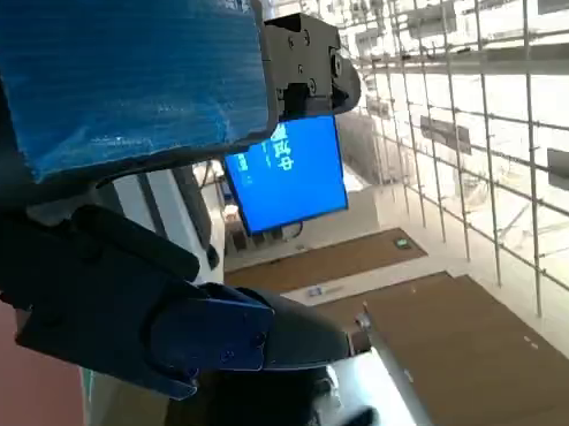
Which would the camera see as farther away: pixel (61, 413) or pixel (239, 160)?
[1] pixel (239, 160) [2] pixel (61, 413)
[1]
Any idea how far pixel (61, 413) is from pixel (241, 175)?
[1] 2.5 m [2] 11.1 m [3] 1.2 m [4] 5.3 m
[3]
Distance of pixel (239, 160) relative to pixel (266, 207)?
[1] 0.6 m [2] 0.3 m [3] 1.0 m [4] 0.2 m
[4]
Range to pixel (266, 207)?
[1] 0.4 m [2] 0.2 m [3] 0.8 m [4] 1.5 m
[4]
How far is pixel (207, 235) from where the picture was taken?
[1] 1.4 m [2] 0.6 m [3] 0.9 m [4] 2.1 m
[1]
